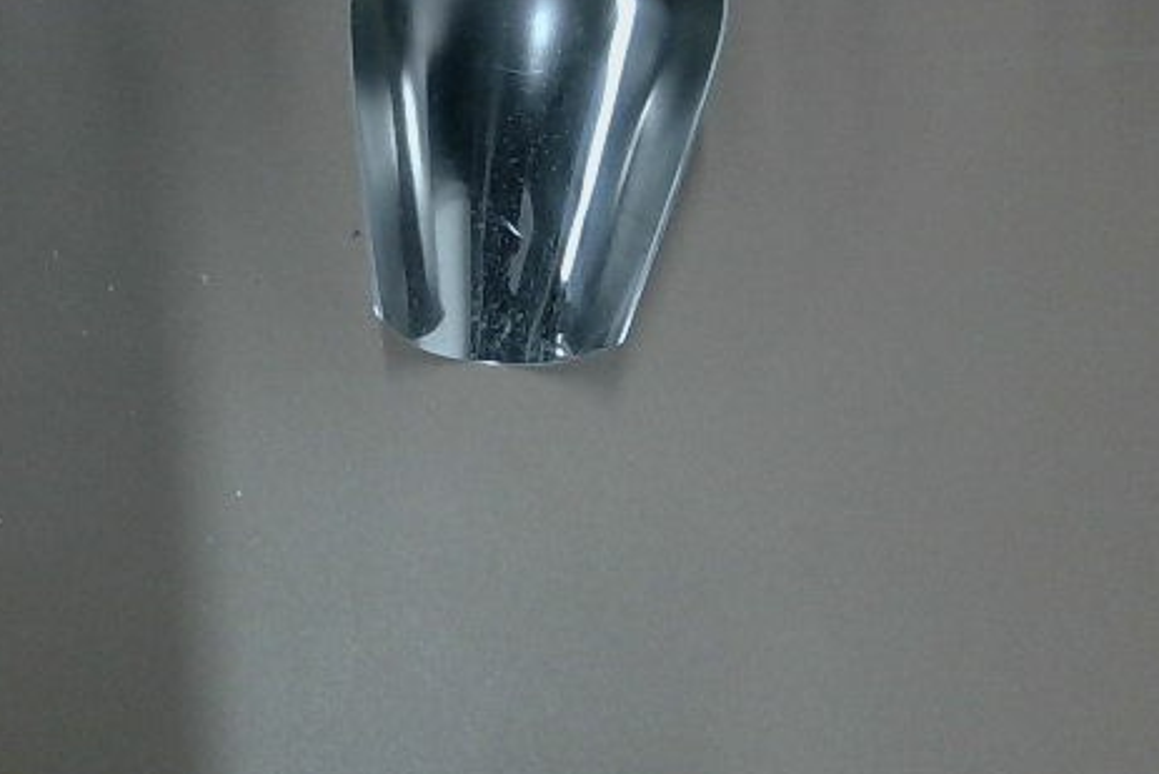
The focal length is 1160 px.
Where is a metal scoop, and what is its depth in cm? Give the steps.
Location: (539, 91)
Opposite edges: (351, 27), (724, 27)
Size in the image = 724 - 351 = 373 px
Actual size ≈ 9.6 cm
Distance = focal length · actual size / size in the image = 1160 · 9.6 / 373 = 29.9 cm
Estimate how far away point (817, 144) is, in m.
0.34
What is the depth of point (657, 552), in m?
0.34
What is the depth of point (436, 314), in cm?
32.2
